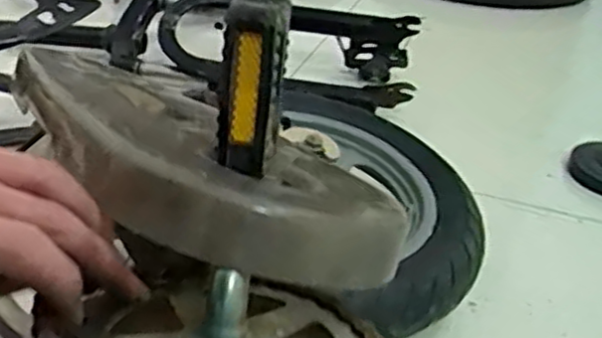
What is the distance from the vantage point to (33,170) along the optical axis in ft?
0.89

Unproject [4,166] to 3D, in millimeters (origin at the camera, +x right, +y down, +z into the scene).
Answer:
(-109, -1, 271)

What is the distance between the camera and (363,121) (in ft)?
2.24

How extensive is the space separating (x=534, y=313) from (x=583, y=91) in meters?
0.76

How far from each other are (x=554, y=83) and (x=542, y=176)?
18.20 inches

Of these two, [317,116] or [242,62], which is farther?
[317,116]

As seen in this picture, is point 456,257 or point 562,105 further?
point 562,105

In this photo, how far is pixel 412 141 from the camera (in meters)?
0.68

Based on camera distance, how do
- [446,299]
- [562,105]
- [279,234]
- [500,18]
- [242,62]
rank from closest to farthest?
[279,234], [242,62], [446,299], [562,105], [500,18]

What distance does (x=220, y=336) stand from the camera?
0.26 meters

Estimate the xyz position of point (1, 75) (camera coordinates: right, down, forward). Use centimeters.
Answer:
(-30.2, -9.5, 74.9)

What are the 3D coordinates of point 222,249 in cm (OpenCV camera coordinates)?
(-2.8, 2.9, 26.3)

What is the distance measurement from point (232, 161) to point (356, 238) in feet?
0.22

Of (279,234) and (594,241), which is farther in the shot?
(594,241)

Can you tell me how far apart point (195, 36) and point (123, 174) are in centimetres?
77.8

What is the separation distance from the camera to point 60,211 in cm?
27.0

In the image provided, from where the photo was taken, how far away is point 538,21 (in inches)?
55.19

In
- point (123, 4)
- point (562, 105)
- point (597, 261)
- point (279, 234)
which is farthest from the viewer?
point (562, 105)

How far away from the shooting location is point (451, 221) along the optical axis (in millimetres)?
589

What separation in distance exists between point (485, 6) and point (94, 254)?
4.055 ft

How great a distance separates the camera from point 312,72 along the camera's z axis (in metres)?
1.02

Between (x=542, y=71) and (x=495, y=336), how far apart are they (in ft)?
2.48

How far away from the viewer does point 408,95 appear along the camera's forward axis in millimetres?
871
